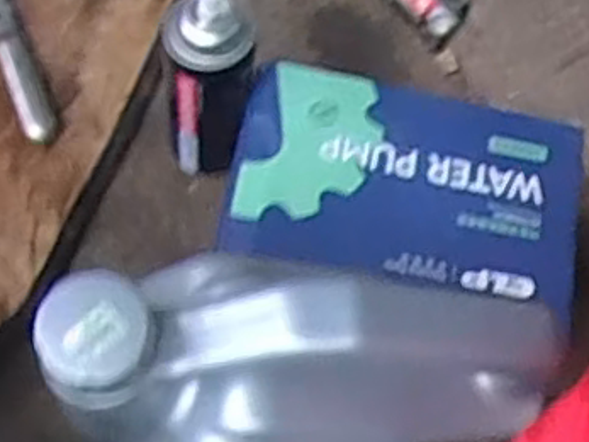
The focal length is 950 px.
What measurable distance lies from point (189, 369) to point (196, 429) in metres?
0.034

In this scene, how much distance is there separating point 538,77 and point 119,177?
328 millimetres

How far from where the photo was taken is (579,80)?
2.419ft

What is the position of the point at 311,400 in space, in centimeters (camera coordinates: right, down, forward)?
(0.7, 7.6, 40.0)

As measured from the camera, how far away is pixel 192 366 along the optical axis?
1.243ft

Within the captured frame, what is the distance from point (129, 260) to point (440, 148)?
0.241 metres

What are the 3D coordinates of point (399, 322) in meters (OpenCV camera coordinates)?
(0.041, 0.040, 0.378)

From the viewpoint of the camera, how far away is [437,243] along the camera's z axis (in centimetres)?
58.7

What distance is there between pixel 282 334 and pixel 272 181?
23.7 centimetres

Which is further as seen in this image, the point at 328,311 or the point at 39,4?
the point at 39,4

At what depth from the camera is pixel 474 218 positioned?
23.45 inches

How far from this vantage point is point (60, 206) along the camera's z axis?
0.690 metres

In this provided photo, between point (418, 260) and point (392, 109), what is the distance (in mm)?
103

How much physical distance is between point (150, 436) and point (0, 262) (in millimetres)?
301

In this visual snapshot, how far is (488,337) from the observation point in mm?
399

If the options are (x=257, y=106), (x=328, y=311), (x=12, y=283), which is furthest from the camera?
(x=12, y=283)

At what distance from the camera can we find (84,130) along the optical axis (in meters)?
0.724

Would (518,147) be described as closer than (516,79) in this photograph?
Yes

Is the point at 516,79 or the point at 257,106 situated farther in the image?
the point at 516,79

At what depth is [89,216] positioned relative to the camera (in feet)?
2.274

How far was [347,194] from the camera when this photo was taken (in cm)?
59.7

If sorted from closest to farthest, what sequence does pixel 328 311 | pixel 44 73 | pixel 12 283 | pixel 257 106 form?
pixel 328 311, pixel 257 106, pixel 12 283, pixel 44 73

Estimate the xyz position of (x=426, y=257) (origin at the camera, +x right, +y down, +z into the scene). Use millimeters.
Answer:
(80, 22, 582)
